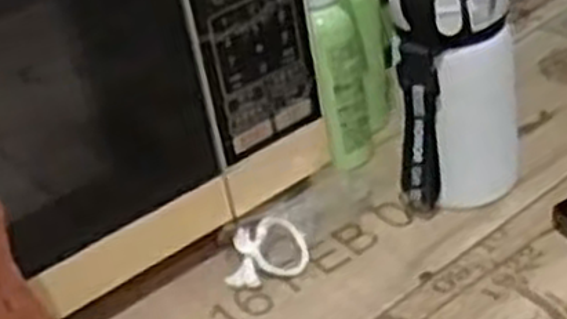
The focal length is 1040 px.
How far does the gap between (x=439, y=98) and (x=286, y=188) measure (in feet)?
0.38

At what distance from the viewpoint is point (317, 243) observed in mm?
646

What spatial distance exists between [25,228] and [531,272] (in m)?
0.33

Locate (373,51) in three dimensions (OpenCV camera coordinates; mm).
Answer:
(61, -73, 703)

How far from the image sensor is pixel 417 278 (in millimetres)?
607

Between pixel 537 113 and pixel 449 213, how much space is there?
0.431 ft

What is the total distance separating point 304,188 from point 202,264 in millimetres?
80

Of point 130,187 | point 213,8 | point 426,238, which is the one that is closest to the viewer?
point 213,8

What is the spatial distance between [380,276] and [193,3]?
19.2 centimetres

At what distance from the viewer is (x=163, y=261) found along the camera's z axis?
61.7cm

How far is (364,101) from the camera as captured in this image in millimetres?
709

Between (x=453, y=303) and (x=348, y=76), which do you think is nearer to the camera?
(x=453, y=303)

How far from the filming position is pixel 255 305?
609 millimetres

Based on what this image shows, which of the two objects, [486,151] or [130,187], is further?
[130,187]

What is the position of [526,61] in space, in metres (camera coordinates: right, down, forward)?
(0.186, -0.075, 0.784)

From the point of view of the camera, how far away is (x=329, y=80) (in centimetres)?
66.4

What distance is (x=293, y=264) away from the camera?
634mm

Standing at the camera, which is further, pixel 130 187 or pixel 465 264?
pixel 130 187

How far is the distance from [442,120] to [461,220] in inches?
2.60

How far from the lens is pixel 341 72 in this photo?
0.67m

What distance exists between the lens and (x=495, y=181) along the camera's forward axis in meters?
0.65

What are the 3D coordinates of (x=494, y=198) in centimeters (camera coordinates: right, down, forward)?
(13.4, 2.5, 65.0)

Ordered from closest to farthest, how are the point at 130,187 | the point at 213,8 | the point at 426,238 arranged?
the point at 213,8 → the point at 426,238 → the point at 130,187
